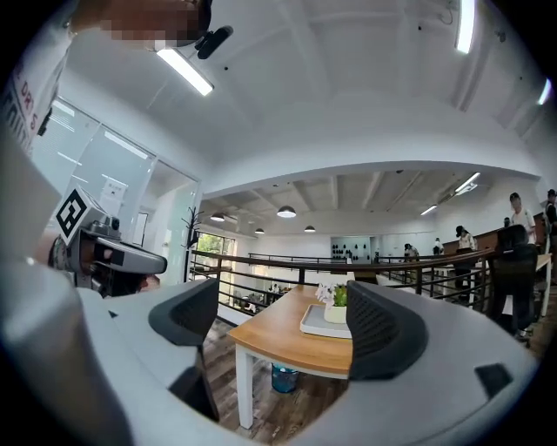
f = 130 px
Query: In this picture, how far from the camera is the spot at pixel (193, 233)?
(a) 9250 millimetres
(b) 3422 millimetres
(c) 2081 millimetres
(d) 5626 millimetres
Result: c
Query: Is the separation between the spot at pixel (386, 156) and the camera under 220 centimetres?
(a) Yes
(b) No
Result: a
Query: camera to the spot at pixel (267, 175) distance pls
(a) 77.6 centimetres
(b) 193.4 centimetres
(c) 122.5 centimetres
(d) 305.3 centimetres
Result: b
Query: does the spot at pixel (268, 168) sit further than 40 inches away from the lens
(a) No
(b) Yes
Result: b
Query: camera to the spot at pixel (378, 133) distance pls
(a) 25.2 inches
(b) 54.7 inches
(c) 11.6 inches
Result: b
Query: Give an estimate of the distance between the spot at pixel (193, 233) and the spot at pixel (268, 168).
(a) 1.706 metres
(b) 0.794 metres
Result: a
